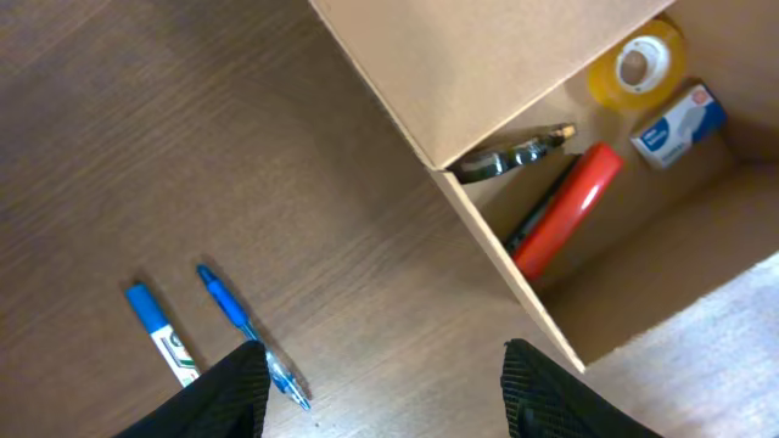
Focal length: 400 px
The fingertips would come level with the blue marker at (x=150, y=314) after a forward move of 17.0 cm.
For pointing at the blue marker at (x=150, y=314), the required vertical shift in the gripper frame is down.
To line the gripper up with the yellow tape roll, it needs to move 17.4 cm to the right.
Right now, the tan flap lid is 15.1 cm from the gripper tips.
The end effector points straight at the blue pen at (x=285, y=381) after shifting 8.4 cm to the left and 18.4 cm down.
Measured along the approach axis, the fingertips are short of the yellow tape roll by 22.3 cm.
